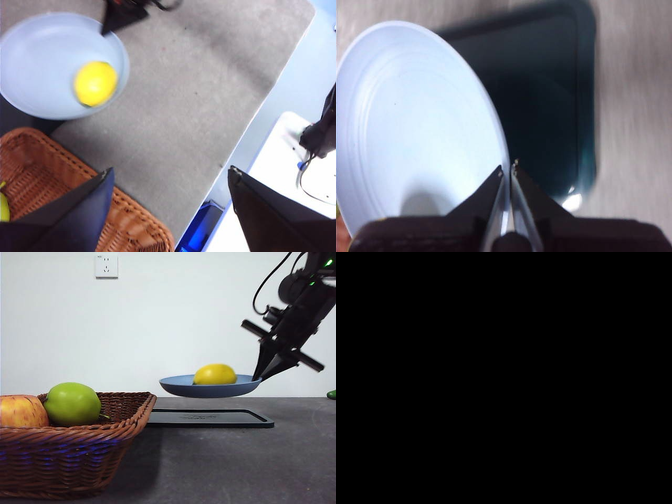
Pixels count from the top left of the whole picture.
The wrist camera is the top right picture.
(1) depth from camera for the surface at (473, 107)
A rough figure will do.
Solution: It's roughly 0.15 m from the lens.
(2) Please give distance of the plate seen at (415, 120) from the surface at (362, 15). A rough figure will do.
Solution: They're about 0.27 m apart.
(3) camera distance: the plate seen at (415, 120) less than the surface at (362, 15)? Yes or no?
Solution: Yes.
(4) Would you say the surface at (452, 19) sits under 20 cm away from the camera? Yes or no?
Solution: No.
